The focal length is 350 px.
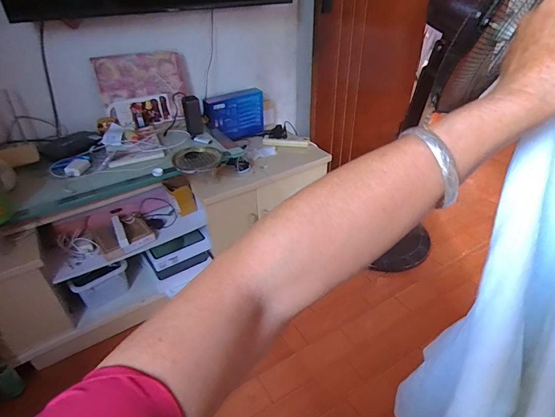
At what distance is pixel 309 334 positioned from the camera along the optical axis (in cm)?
119.5

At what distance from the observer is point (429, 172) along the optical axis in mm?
228

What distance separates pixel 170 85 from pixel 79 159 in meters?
0.453

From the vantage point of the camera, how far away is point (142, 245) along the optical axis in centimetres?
118.5

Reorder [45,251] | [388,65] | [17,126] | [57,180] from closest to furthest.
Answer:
[57,180]
[45,251]
[17,126]
[388,65]

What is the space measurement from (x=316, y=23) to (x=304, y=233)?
5.143 feet

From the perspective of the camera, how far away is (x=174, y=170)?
1087 mm

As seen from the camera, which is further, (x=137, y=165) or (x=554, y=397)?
(x=137, y=165)

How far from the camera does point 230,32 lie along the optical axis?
1.436m

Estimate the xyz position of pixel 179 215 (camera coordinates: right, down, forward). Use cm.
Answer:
(-36.2, 2.6, 130.1)

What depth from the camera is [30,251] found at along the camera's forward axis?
986mm

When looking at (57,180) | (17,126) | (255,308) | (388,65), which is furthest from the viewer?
(388,65)

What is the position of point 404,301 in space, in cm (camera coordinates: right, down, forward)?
(49.3, 36.0, 137.7)

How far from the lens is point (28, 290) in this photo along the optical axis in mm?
1009

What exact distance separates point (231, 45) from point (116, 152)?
2.250 feet

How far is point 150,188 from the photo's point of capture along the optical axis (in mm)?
1243

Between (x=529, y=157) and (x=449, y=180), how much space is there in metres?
0.122

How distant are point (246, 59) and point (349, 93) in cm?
60.6

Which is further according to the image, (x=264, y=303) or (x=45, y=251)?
(x=45, y=251)

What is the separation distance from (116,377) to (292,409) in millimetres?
987

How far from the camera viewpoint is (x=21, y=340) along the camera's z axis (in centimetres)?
106.2

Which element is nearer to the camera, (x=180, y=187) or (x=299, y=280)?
(x=299, y=280)

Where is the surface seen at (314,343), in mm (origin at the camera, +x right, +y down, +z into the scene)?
(125, 452, 1183)
